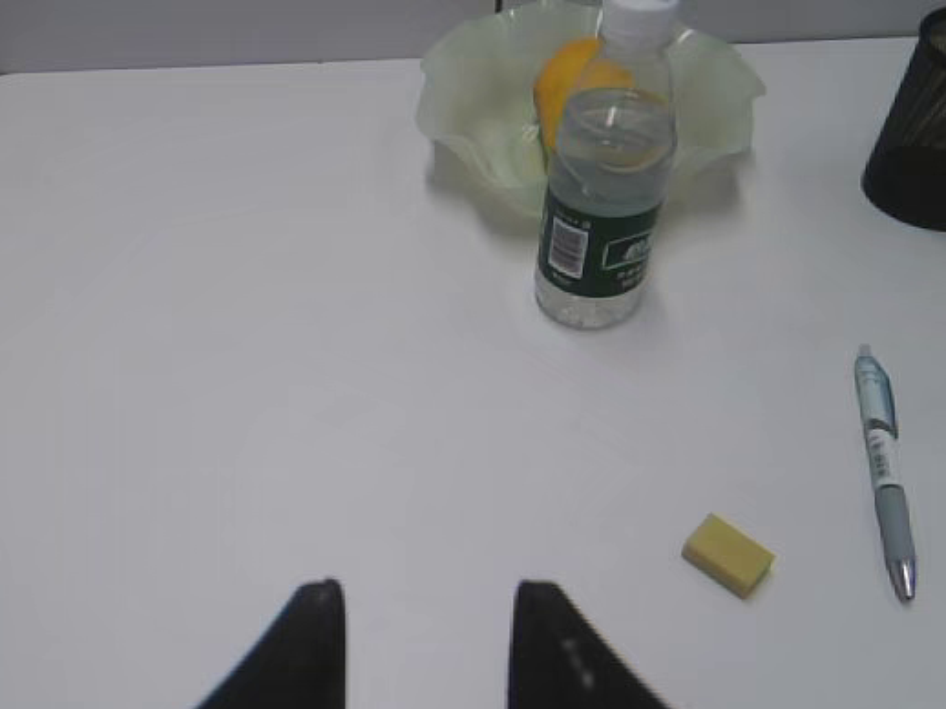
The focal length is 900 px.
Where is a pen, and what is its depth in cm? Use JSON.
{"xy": [873, 391], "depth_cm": 44.6}
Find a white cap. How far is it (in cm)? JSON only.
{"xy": [627, 26], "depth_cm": 38.2}
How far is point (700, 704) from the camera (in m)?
0.354
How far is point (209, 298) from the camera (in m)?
0.518
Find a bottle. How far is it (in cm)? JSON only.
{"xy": [610, 163], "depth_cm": 41.7}
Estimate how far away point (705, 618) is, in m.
0.378
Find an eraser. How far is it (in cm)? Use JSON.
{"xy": [724, 552], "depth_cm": 38.7}
